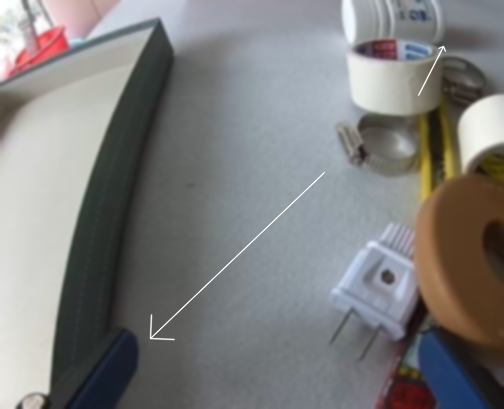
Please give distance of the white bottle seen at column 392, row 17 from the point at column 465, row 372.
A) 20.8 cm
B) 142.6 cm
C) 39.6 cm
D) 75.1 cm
A)
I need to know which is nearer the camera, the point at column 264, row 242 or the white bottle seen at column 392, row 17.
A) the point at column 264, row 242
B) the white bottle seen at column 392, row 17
A)
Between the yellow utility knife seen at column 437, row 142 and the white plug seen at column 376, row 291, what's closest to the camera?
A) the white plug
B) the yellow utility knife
A)
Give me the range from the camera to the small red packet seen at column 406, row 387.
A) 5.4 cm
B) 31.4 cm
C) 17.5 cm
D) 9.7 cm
D)
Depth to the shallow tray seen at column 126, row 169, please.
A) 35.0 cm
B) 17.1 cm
B)
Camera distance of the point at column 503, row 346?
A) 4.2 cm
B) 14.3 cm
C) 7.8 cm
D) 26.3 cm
C)
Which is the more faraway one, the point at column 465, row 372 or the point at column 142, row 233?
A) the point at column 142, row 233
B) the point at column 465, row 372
A)
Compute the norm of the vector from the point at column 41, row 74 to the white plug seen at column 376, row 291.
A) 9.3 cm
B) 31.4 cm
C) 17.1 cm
B)
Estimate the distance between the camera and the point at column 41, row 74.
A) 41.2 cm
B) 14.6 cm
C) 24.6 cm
C)
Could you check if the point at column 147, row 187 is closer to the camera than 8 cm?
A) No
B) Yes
A)
